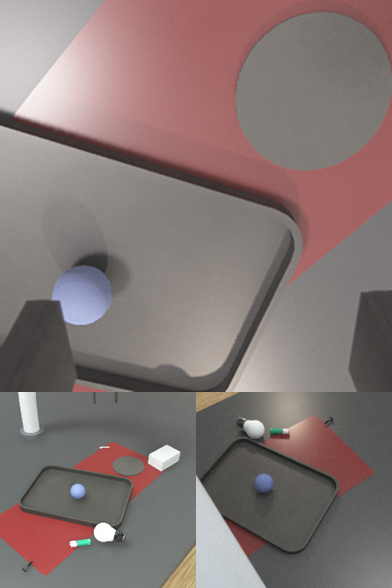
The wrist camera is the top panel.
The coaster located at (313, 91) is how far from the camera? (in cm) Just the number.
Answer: 28.4
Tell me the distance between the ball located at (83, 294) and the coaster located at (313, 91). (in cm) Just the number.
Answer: 20.9
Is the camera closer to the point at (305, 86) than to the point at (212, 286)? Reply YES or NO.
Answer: YES.
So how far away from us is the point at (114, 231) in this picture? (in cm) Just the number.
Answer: 32.6
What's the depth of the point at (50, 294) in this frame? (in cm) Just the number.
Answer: 34.9
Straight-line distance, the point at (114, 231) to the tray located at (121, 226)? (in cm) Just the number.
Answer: 0.6
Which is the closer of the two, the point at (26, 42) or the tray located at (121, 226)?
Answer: point at (26, 42)
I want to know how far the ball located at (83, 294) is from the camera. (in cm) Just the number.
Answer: 30.4
